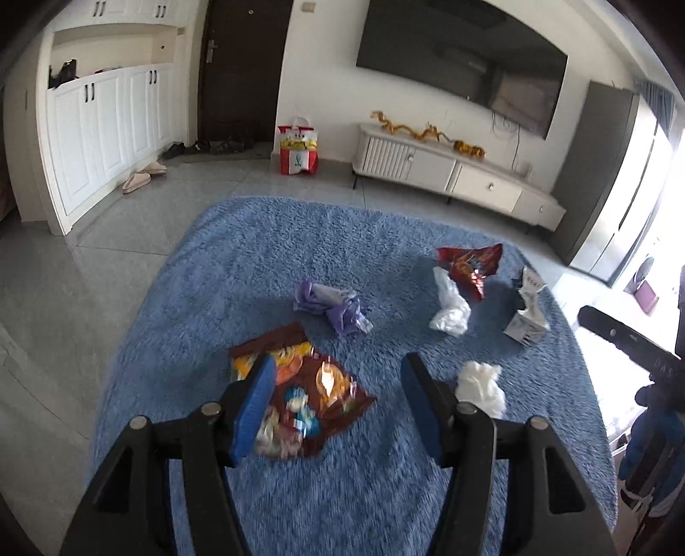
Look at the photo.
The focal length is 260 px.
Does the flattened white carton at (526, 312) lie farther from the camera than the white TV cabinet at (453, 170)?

No.

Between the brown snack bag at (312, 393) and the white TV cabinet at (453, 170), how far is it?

174.7 centimeters.

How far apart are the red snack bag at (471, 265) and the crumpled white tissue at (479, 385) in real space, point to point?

17.9 centimeters.

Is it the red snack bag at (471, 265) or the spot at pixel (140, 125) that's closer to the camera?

The red snack bag at (471, 265).

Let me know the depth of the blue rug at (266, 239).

33.7 centimeters.

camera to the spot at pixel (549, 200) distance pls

153.3 centimeters.

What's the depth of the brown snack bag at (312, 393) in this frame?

18.3 centimeters.

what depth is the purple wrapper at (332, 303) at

25.0 centimeters.

